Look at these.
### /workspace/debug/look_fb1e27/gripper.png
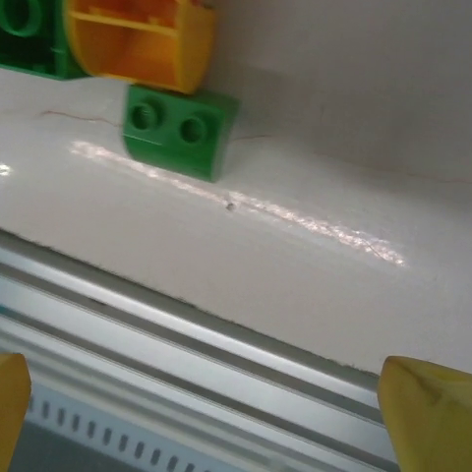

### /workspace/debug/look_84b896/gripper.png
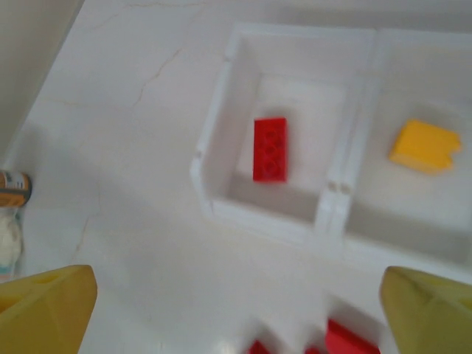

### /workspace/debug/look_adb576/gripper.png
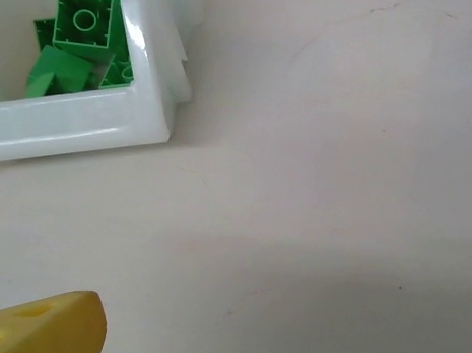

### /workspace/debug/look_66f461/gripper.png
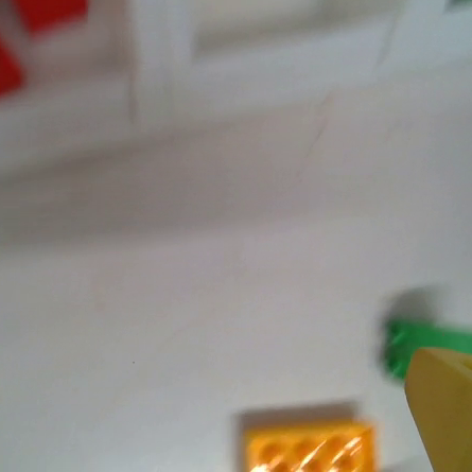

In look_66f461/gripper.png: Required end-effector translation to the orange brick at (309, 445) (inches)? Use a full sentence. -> Measured from the fingertips in the gripper frame, the orange brick at (309, 445) lies 2.1 inches right, 4.3 inches down and 2.3 inches forward.
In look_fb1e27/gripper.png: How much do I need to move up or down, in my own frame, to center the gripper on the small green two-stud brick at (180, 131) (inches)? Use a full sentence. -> In the wrist view, the vertical jog that puts the tool tip in line with the small green two-stud brick at (180, 131) is 1.9 inches up.
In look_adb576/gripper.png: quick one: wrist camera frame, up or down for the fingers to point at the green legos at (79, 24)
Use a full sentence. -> Pointing the TCP at the green legos at (79, 24) means moving it in the image up.
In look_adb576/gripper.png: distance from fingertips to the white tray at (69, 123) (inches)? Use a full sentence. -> The distance from the fingertips to the white tray at (69, 123) is 6.7 inches.
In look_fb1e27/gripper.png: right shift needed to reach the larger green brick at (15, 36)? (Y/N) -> N.
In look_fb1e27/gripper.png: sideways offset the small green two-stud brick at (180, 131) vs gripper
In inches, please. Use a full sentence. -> Relative to the jaws, the side-to-side position of the small green two-stud brick at (180, 131) is 0.3 inches left.
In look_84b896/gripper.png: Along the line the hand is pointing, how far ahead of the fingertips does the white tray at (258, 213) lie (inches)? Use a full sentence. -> The gripper's remaining advance to be level with the white tray at (258, 213) is 5.8 inches.
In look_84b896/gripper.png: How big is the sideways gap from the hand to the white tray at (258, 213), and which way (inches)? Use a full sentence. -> Lining my fingers up with the white tray at (258, 213) takes a sideways move of 0.7 inches right.
